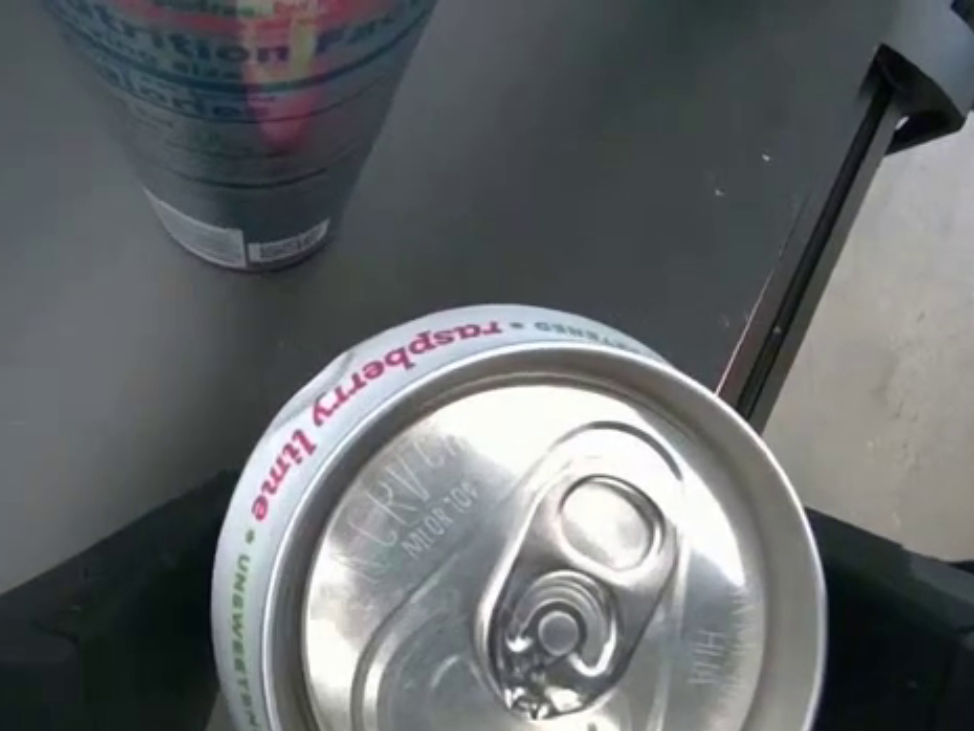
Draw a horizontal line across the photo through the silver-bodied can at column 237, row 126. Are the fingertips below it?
yes
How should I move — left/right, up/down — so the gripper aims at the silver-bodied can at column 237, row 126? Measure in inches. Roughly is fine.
left: 1 inch, then up: 2 inches
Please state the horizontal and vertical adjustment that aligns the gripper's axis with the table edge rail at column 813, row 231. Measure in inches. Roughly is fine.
right: 5 inches, up: 1 inch
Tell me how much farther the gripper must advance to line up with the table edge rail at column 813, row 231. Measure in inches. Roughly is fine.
5 inches
